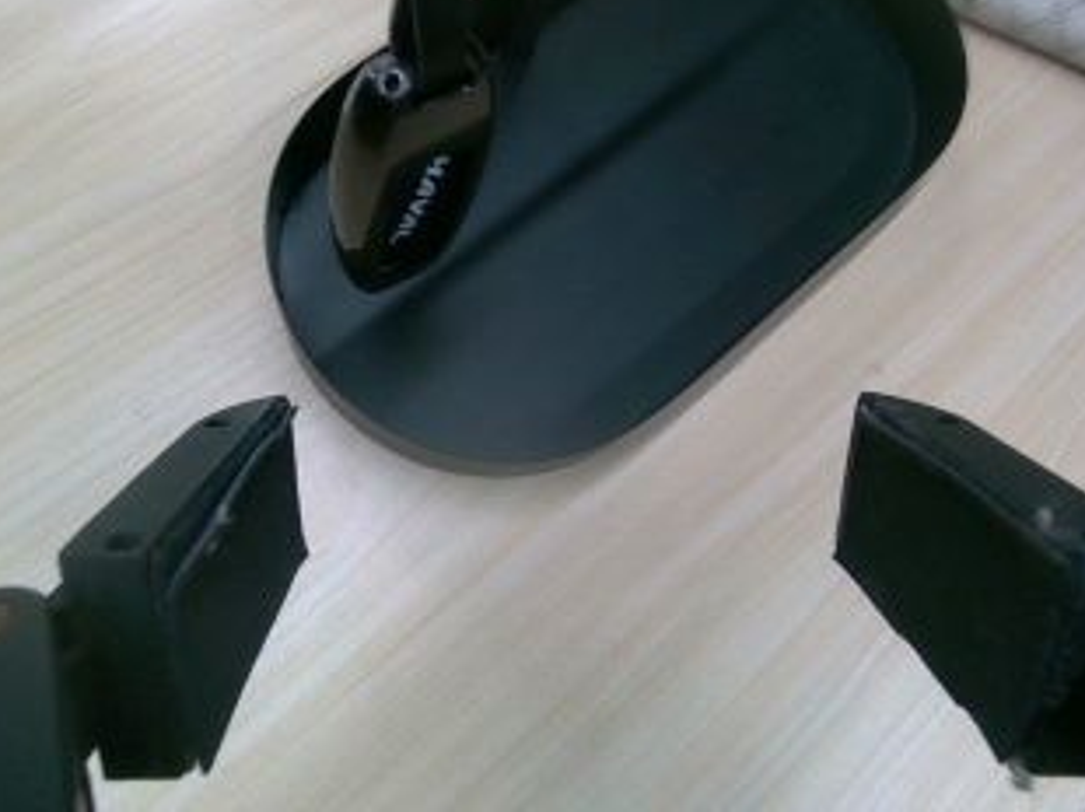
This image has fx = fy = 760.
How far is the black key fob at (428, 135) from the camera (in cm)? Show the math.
Real size ≈ 4.0 cm
Opposite edges: (340, 113), (489, 150)
Size in pixels = √((489 - 340)² + (150 - 113)²) = 154 px
Distance from the camera = focal length × real size / size in pixels = 760 × 4.0 / 154 = 19.7 cm
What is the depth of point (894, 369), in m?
0.29
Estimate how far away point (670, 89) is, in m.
0.30
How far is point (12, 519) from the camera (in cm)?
22.6
